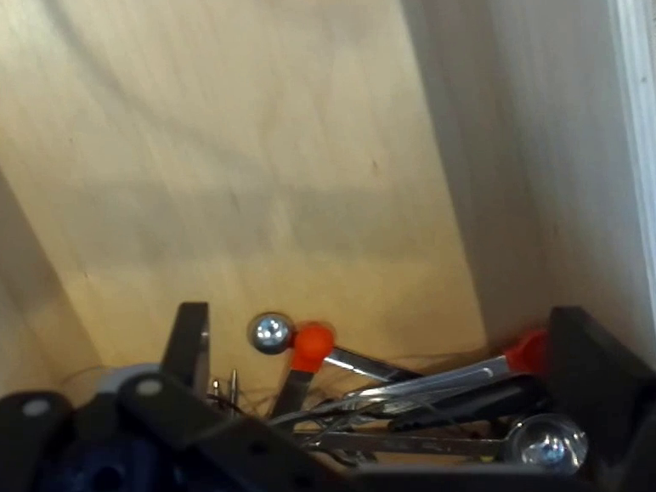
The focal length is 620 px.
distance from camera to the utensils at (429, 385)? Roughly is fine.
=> 309 millimeters
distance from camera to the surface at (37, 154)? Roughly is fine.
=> 258 millimeters
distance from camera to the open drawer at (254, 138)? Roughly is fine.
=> 271 millimeters
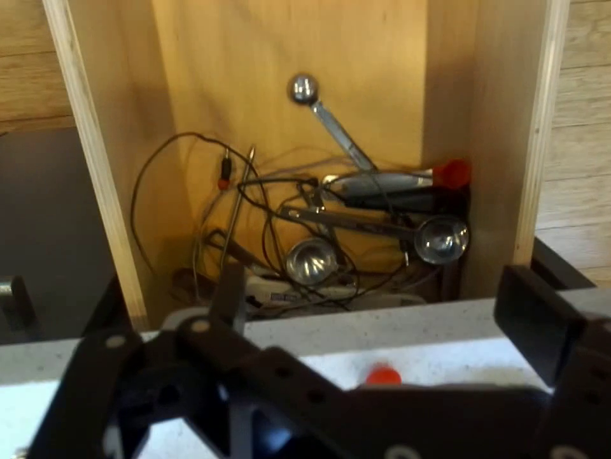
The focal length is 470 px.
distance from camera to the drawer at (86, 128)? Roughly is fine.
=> 251 millimeters
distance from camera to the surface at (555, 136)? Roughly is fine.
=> 1173 millimeters
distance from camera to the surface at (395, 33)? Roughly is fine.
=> 327 millimeters
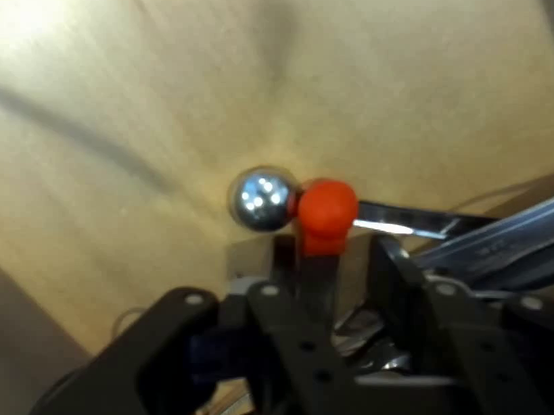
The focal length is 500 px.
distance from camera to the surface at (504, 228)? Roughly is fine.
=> 161 millimeters
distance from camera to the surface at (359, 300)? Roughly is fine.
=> 178 millimeters
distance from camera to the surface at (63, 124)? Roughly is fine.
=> 145 millimeters
